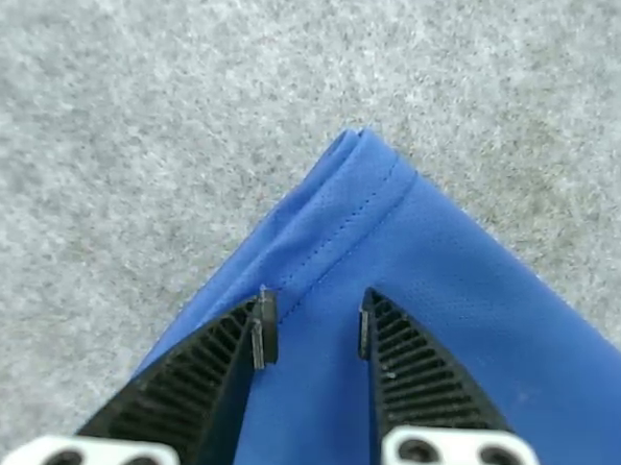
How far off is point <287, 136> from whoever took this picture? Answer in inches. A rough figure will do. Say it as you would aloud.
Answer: five inches
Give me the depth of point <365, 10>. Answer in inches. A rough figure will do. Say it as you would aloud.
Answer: six inches
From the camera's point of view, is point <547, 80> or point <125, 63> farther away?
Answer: point <547, 80>
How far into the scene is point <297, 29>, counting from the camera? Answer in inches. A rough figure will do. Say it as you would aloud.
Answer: five inches
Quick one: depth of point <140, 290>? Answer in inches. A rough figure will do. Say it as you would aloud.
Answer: five inches
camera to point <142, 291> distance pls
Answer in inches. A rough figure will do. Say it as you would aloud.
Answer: five inches
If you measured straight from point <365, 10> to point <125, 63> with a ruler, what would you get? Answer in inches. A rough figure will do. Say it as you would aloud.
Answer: three inches
